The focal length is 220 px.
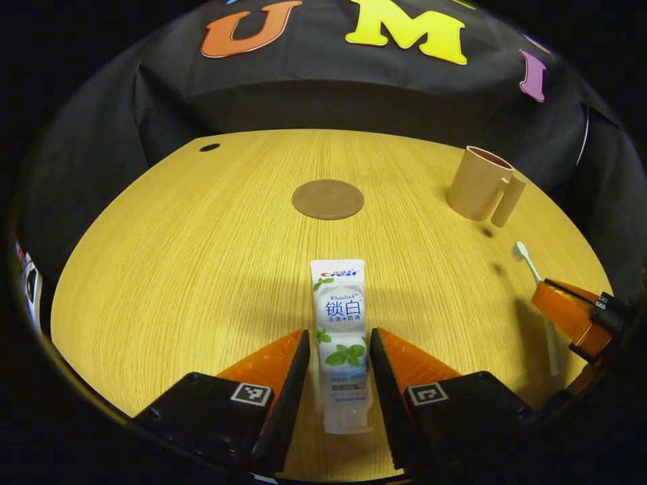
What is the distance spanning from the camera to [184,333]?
5.23 inches

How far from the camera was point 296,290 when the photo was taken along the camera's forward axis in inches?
6.70

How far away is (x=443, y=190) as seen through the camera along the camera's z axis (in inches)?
11.71

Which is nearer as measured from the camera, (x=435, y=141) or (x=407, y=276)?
(x=407, y=276)

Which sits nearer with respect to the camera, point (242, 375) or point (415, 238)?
point (242, 375)

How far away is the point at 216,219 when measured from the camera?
232mm

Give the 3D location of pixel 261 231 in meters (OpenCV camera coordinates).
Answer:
(-0.065, -0.013, 0.220)

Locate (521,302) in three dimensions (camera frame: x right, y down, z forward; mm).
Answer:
(208, 72, 147)

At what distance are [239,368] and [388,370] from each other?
3.03 inches

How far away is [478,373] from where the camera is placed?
6.0 centimetres

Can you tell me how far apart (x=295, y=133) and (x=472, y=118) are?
0.519 m

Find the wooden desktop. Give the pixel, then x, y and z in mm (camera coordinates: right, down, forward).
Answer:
(197, 249), at (-132, 7, 198)

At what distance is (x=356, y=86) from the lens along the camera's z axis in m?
0.404

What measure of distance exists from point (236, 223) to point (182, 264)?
80mm

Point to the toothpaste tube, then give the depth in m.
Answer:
(340, 337), 0.124 m

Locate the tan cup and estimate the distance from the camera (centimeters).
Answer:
(478, 183), 20.2 centimeters

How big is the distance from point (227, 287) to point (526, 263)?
34.3 centimetres

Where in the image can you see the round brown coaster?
[327, 199]

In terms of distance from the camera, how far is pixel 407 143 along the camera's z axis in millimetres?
472

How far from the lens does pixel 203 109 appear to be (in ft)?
1.409

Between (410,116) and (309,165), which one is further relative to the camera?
(410,116)
